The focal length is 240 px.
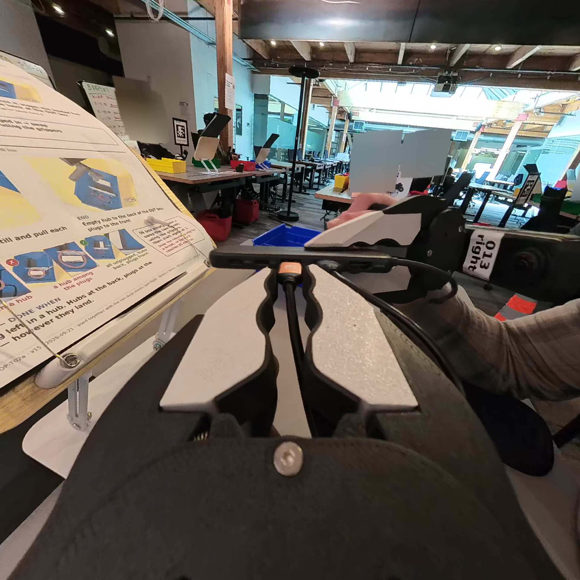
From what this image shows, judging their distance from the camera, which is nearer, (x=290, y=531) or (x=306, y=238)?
(x=290, y=531)

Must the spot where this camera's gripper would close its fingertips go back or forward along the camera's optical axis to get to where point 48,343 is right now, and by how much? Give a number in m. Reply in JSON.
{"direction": "forward", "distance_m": 0.039}

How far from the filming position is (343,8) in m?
3.228

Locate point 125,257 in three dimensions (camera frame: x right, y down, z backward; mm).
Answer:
(-180, -36, -266)

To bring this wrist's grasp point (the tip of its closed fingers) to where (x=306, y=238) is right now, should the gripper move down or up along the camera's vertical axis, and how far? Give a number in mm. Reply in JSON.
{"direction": "up", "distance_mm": 158}

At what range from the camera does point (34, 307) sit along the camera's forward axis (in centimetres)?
18.9

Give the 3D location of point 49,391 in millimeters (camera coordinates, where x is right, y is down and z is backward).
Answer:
(-176, 74, -179)

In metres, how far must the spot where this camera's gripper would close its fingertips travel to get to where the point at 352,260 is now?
0.046

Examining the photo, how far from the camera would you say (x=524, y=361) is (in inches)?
13.48

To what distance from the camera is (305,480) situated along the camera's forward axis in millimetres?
46

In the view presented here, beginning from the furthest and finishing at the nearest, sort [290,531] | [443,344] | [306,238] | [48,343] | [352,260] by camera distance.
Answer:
1. [306,238]
2. [443,344]
3. [48,343]
4. [352,260]
5. [290,531]

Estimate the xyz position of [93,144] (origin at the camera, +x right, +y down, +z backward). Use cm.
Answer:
(-24.8, -18.4, -30.7)

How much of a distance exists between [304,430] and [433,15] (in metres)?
4.773

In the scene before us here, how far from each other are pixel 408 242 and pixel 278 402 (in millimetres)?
288

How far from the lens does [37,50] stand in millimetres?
4842

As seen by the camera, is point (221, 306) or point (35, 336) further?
point (35, 336)

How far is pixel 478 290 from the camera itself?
96.99 inches

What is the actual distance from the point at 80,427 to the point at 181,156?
11.301ft

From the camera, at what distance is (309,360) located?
7.4 cm

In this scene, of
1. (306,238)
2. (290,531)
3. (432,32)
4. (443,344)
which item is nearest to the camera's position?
(290,531)

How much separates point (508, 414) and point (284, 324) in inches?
15.36

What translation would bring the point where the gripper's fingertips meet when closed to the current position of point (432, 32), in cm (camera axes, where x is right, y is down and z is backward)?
(179.0, -322.0, -291.0)

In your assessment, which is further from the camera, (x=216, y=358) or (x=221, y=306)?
(x=221, y=306)

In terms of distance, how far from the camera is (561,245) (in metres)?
0.154

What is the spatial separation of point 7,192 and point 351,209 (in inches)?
12.04

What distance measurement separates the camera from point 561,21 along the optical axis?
270.9 centimetres

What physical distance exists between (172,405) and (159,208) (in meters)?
0.352
